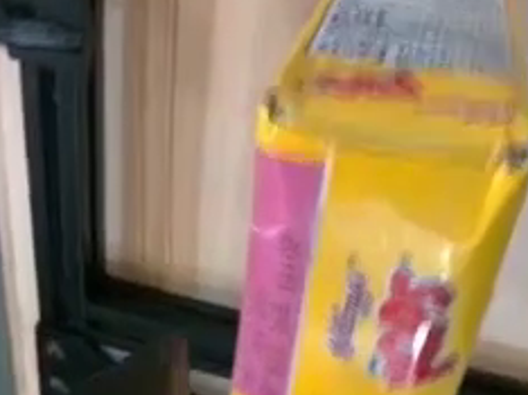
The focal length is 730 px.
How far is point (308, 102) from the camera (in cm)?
10.7
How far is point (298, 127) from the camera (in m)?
0.106
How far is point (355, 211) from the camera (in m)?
0.109
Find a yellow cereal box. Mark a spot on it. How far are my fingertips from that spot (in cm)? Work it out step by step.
Where the fingertips would meet: pixel (377, 373), depth ~ 11.0 cm
Yellow cereal box: pixel (386, 192), depth ~ 10.7 cm
Ahead = object depth - fingertip depth = 10.7 - 11.0 = -0.3 cm
Right of the fingertips ~ 0.1 cm
Down from the fingertips ~ -2.7 cm
Total distance = sqrt(ahead**2 + right**2 + down**2) = sqrt((-0.3)**2 + 0.1**2 + (-2.7)**2) = 2.7 cm
